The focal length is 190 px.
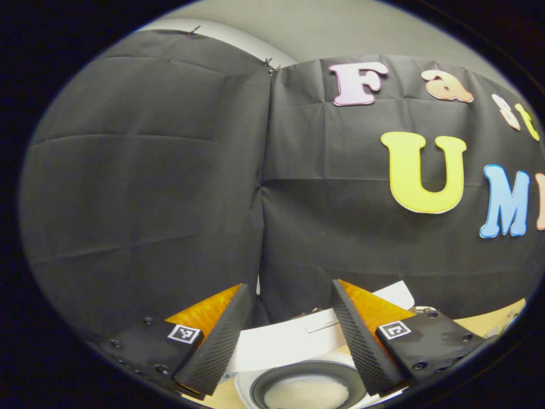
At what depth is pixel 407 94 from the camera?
1.533 ft

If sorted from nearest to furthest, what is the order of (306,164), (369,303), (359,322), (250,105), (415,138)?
(359,322), (369,303), (415,138), (306,164), (250,105)

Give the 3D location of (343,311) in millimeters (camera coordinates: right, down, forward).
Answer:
(50, 89, 103)

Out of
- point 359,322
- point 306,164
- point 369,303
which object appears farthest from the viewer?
point 306,164

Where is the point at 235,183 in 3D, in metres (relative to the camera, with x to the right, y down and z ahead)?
(-0.165, -0.104, 0.787)

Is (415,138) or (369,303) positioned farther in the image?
(415,138)

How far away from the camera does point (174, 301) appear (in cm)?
55.5

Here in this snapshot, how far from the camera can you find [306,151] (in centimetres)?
74.3

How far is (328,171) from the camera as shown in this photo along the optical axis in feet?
2.237

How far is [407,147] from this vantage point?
1.629 ft

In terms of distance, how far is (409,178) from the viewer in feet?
1.641

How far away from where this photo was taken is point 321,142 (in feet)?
2.316

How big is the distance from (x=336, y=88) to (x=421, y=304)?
1146mm

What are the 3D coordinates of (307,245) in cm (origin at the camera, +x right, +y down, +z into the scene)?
(14.4, 19.2, 71.5)

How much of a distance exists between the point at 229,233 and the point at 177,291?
365mm

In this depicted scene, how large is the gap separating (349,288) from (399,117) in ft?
2.459

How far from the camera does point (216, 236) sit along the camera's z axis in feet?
2.343

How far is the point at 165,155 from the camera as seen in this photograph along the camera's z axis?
21.59 inches

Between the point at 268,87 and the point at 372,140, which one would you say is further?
the point at 268,87

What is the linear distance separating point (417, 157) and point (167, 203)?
0.914 m

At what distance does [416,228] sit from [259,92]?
108.2 cm

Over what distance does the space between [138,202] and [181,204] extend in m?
0.168

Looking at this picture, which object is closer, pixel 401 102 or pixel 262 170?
pixel 401 102
